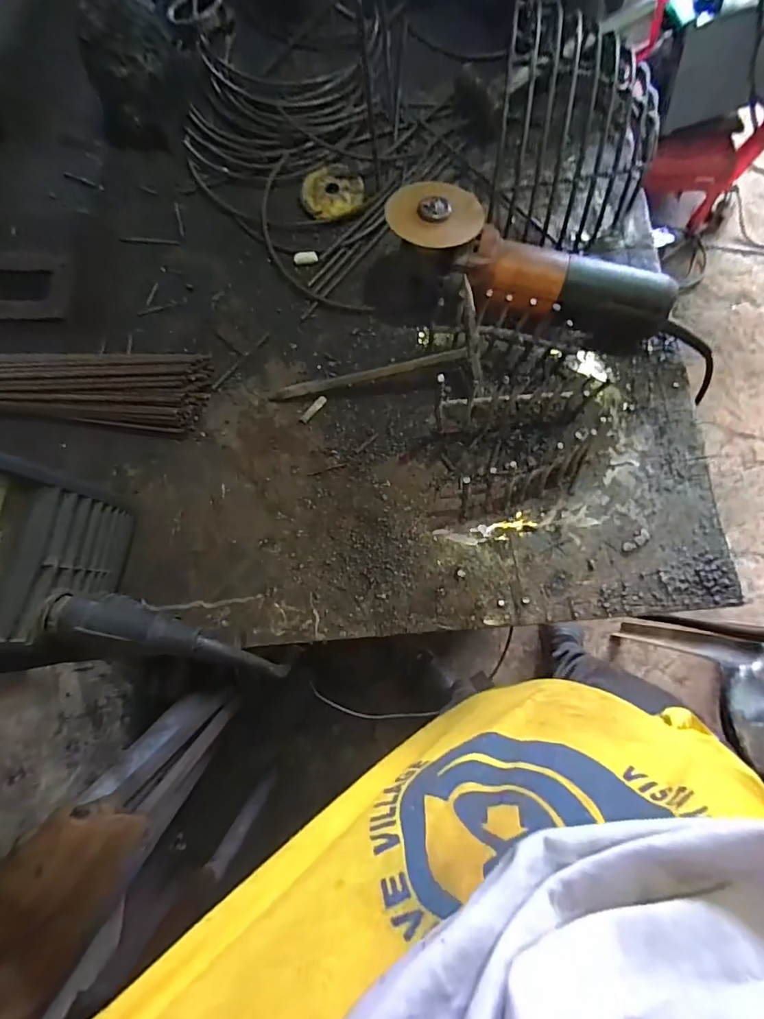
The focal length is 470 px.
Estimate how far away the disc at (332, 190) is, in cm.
54.0
